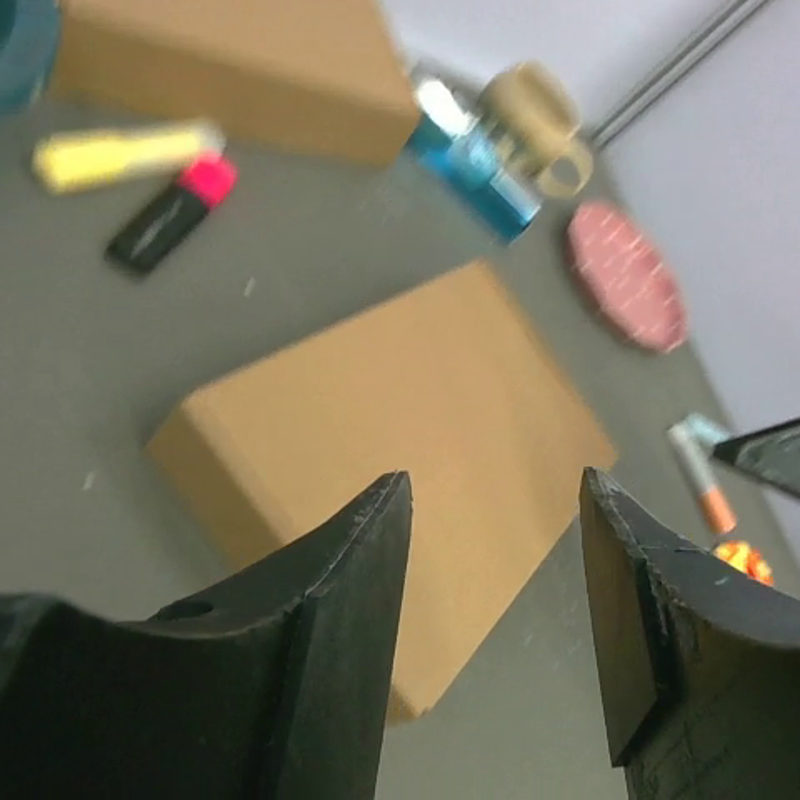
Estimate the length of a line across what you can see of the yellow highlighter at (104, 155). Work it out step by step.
True size ≈ 12.1 cm
Edge pixels: (33, 168), (223, 136)
Apparent size = √((223 - 33)² + (168 - 136)²) = 193 px
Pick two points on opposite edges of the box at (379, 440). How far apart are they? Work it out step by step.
True size ≈ 17.9 cm
Edge pixels: (305, 340), (503, 610)
Apparent size = √((503 - 305)² + (610 - 340)²) = 335 px
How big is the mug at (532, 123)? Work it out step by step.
True size ≈ 13.6 cm
Edge pixels: (506, 72), (571, 196)
Apparent size = √((571 - 506)² + (196 - 72)²) = 140 px
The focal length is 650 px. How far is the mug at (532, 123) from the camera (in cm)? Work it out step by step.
Depth = focal length × true size / apparent size = 650 × 13.6 / 140 = 63.1 cm
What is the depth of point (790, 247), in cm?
79.1
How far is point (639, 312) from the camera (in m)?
0.74
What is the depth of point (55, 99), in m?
0.38
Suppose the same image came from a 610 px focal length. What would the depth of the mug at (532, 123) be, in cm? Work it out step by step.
Depth = focal length × true size / apparent size = 610 × 13.6 / 140 = 59.3 cm
